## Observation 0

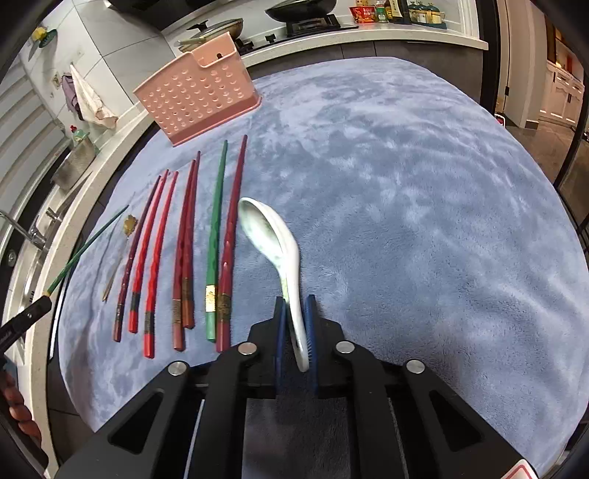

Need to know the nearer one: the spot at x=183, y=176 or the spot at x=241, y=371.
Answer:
the spot at x=241, y=371
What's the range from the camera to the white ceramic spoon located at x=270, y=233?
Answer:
16 centimeters
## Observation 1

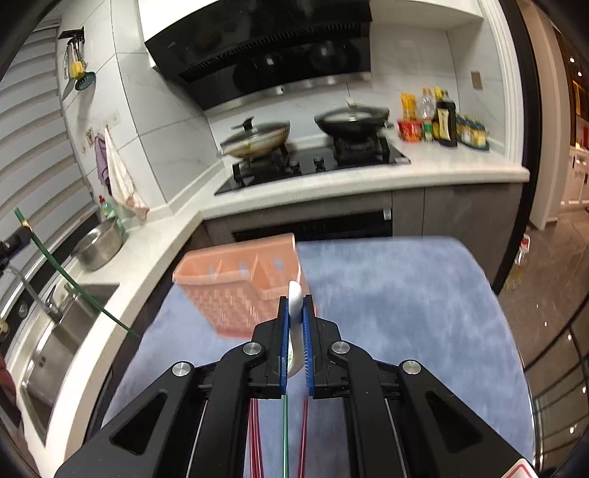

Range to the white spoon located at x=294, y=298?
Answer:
11 centimeters
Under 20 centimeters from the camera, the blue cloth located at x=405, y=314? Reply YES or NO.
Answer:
NO
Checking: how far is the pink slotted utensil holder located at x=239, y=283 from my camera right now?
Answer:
28 centimeters
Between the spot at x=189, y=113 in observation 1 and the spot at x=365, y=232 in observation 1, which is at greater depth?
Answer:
the spot at x=189, y=113 in observation 1
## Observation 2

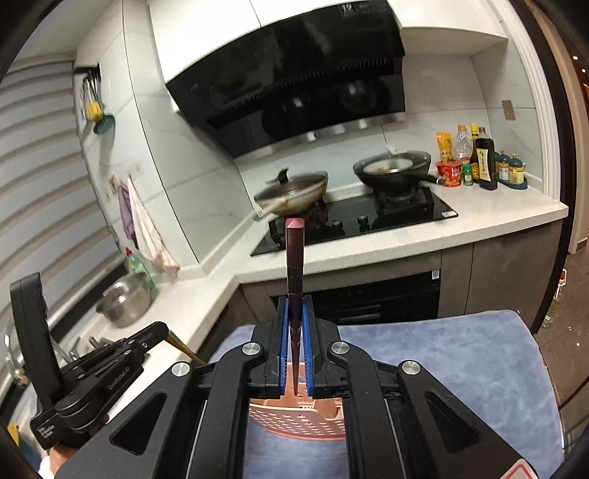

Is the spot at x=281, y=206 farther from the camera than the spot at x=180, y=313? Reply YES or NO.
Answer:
YES
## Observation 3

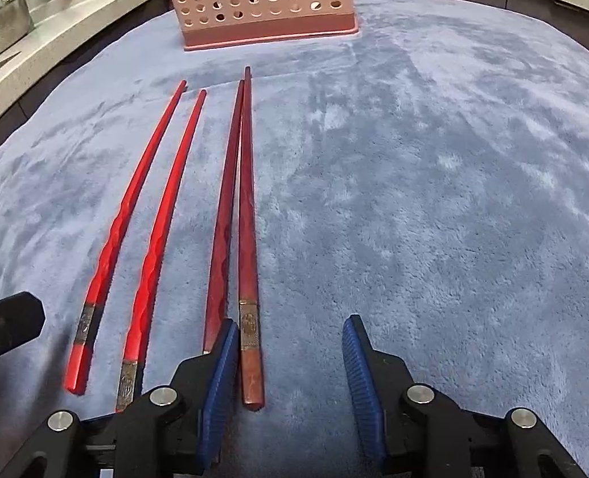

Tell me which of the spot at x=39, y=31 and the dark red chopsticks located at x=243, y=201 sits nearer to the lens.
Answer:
the dark red chopsticks located at x=243, y=201
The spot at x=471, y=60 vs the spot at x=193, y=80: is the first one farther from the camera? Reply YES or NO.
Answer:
NO
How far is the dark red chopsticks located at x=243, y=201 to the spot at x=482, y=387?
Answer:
13 centimeters
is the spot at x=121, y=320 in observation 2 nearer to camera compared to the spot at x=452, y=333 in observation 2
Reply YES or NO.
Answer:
NO
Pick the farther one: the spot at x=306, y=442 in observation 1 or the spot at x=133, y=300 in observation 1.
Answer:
the spot at x=133, y=300 in observation 1
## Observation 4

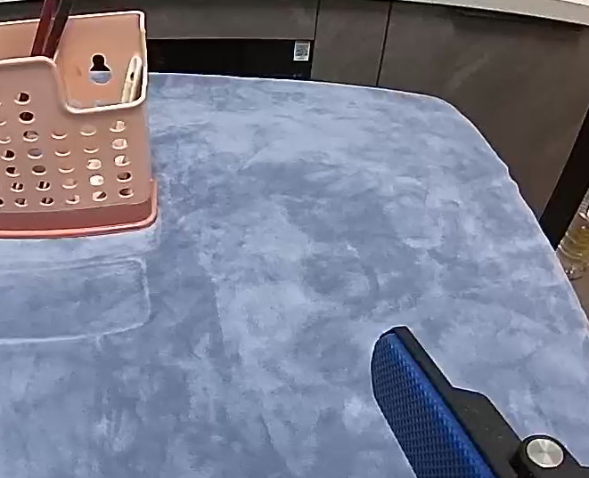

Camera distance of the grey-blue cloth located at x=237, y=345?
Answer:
33 centimeters
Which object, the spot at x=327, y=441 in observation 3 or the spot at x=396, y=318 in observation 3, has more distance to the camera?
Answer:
the spot at x=396, y=318 in observation 3
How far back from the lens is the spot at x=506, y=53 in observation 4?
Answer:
91 centimeters
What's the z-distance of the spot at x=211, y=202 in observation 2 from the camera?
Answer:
93 centimeters
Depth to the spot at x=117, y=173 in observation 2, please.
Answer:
69 centimeters
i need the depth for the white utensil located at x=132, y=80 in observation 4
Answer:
36 centimeters
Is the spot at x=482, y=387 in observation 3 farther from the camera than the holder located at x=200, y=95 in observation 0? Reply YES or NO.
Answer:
NO
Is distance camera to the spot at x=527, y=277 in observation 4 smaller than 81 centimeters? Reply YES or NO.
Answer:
YES
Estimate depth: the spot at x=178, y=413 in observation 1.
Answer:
4 centimeters
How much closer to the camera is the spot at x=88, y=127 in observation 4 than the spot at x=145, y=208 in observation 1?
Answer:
48 centimeters
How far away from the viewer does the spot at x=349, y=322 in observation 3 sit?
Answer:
11 centimeters
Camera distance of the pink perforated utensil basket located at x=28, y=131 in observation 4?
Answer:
31 centimeters
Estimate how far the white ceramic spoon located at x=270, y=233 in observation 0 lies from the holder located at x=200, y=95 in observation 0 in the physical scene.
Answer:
29 centimeters
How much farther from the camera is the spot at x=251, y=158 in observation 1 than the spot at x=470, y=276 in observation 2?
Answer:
37 centimeters
